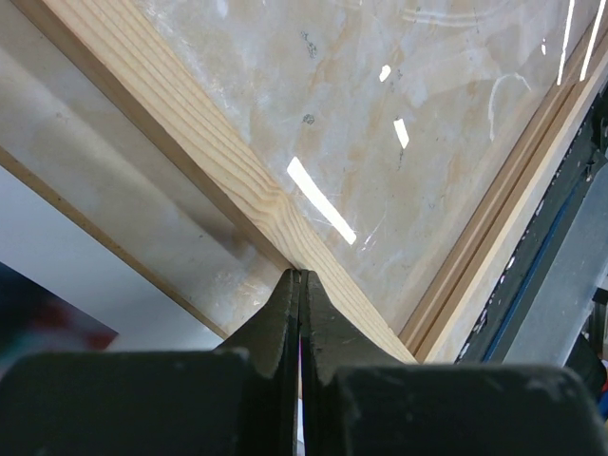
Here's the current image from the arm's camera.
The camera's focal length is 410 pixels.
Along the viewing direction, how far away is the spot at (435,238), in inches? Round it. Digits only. 10
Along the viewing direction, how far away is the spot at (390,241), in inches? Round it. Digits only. 9
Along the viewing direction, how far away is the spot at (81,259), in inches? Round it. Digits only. 4
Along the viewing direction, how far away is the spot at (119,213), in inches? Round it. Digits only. 5
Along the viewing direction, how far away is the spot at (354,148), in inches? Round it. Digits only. 7
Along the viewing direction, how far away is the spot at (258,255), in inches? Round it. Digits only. 6
